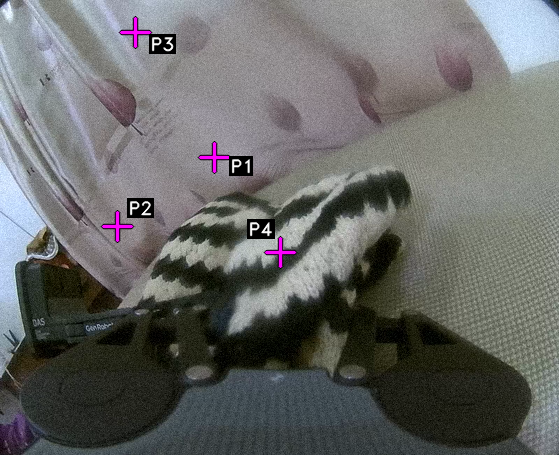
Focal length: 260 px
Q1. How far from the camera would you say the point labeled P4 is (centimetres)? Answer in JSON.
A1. {"answer_cm": 9.3}

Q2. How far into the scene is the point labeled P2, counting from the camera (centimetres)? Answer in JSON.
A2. {"answer_cm": 72.9}

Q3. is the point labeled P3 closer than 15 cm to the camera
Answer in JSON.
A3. {"answer": false}

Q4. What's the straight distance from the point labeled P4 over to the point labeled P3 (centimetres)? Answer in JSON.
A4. {"answer_cm": 53.6}

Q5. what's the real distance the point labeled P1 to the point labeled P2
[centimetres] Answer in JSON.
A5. {"answer_cm": 47.4}

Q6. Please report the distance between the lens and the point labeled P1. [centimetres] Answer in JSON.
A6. {"answer_cm": 49.2}

